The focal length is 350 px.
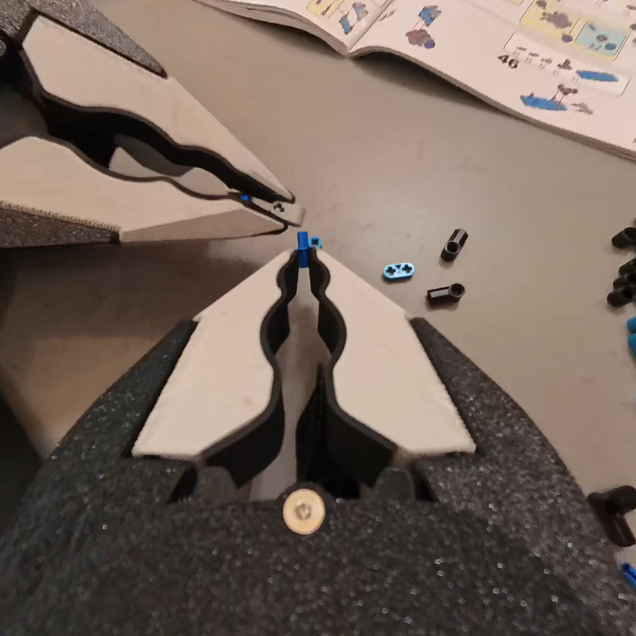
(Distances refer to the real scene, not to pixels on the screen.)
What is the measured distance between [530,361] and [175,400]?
0.151 meters

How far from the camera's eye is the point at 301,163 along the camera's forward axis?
7.93 inches

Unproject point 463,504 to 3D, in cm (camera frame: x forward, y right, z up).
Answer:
(5.9, 2.3, -2.9)

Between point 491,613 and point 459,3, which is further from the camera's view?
point 459,3

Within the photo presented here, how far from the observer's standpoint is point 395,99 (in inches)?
8.20

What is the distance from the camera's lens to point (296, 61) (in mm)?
225

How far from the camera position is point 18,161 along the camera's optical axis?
4.04 inches

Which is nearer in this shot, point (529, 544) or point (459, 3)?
point (529, 544)

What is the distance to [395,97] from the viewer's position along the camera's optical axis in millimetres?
209

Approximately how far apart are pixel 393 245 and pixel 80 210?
13.7 cm

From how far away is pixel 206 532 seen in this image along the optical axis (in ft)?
0.169

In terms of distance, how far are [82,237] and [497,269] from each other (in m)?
0.177

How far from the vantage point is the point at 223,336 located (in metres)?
0.089

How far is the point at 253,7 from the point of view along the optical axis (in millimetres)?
230

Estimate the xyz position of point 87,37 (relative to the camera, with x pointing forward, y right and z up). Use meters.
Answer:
(0.108, -0.078, 0.095)

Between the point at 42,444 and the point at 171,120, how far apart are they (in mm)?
159

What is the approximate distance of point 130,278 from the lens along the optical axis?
0.189 meters

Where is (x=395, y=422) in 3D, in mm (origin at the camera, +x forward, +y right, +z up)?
(71, 15, -20)

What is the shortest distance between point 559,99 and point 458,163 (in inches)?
2.81

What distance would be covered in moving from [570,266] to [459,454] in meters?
0.150
